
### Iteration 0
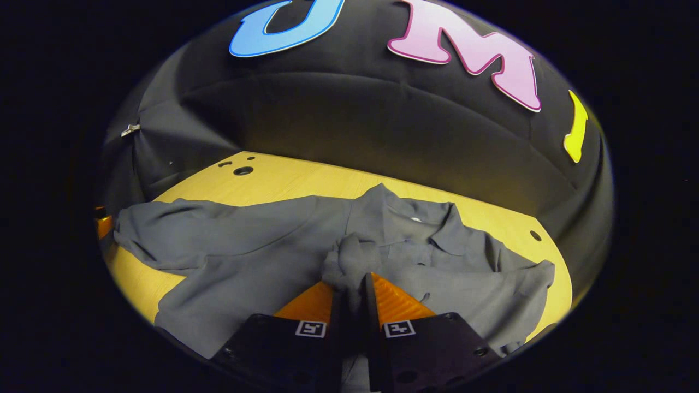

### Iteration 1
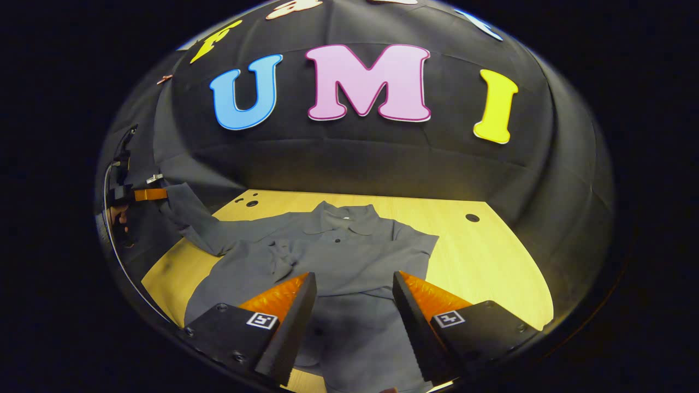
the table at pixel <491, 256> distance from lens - 32.2 cm
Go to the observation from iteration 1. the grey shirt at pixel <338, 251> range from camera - 40.7 cm
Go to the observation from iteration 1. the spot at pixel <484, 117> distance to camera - 36.3 cm
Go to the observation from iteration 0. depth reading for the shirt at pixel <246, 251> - 18.0 cm
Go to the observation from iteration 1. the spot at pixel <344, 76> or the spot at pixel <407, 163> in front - The spot at pixel <344, 76>
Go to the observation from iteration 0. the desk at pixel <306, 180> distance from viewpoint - 37.6 cm
